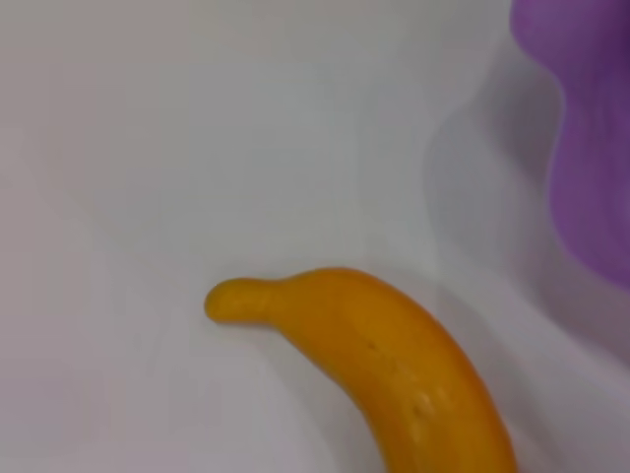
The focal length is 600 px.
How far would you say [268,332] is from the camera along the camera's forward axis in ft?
0.625

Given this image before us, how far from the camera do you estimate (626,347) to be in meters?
0.172

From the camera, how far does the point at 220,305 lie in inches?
7.24

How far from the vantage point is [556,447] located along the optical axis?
167mm
